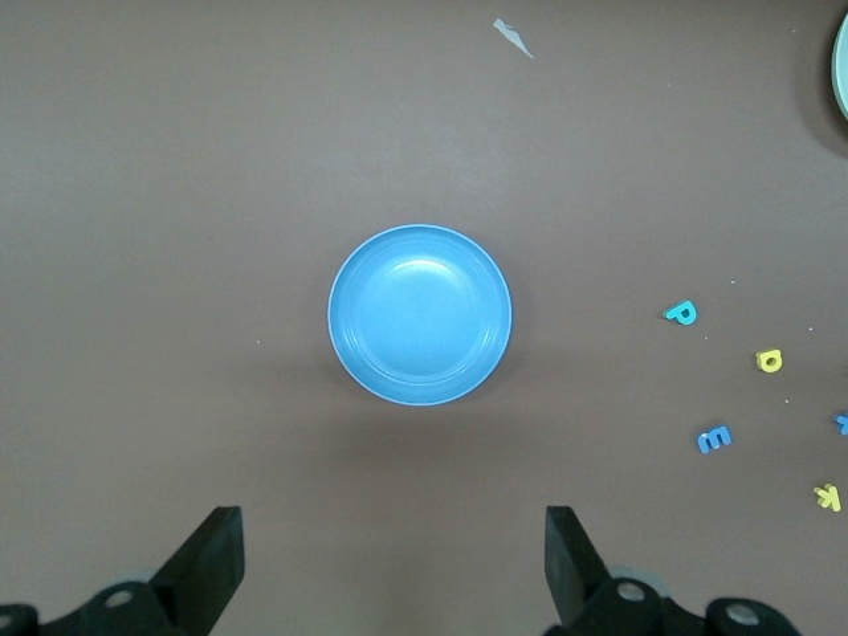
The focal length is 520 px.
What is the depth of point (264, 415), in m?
0.593
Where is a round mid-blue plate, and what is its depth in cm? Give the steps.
Location: (419, 312)
Endpoints: (329, 315), (510, 315)
Span in pixels = 510 - 329 = 181 px
Physical span ≈ 19.6 cm
Depth = focal length × physical span / span in pixels = 520 × 19.6 / 181 = 56.3 cm
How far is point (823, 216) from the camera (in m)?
0.562
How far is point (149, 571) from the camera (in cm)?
61.9
